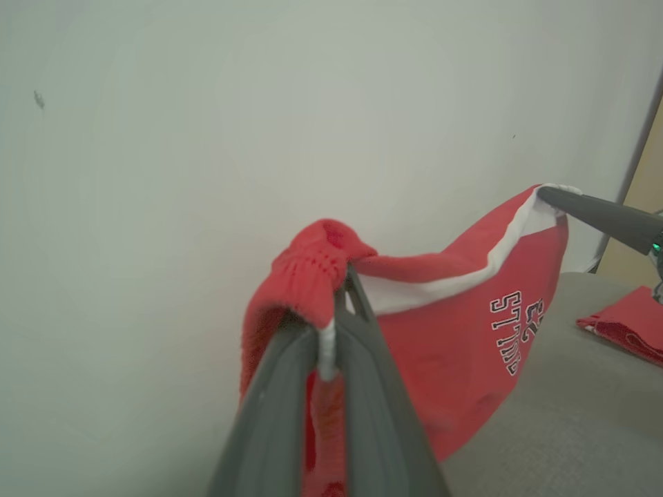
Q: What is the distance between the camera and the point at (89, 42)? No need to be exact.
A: Somewhere near 195 mm.
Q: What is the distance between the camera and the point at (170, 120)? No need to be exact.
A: Somewhere near 235 mm.
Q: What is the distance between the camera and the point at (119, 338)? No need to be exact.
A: Somewhere near 256 mm.
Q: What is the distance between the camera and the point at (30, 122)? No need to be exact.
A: Somewhere near 189 mm.
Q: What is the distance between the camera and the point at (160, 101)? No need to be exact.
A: Somewhere near 228 mm.
